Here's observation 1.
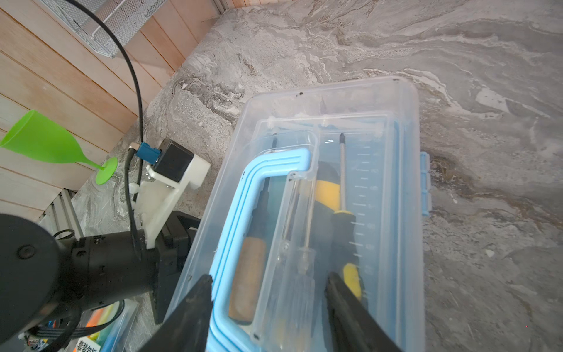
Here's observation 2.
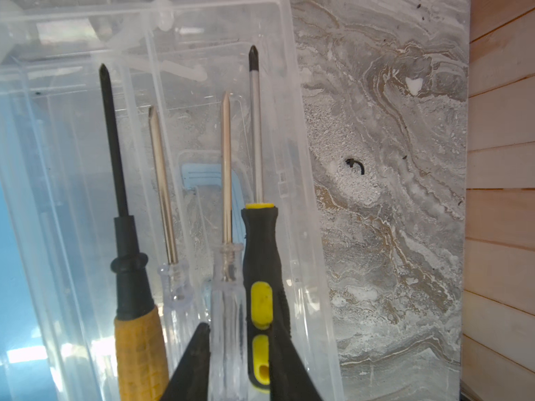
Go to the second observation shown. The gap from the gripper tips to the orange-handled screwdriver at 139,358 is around 42 millimeters.
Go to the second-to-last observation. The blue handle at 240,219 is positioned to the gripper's left.
